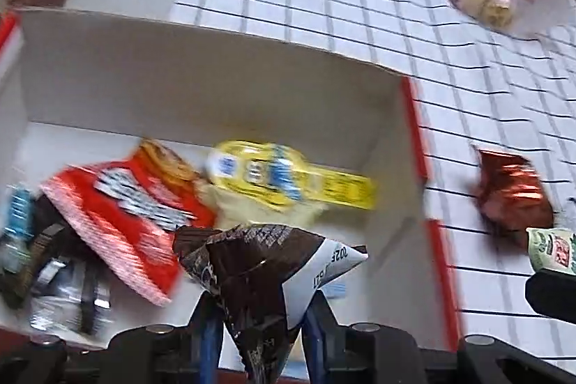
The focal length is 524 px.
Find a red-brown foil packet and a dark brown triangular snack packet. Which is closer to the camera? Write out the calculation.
Red-brown foil packet: pixel (511, 193), depth: about 38.8 cm
Dark brown triangular snack packet: pixel (261, 273), depth: about 12.1 cm
Comparison: 12.1 < 38.8
Answer: dark brown triangular snack packet
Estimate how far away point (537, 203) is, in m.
0.376
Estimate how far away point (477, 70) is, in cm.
56.3
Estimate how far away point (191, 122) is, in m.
0.387
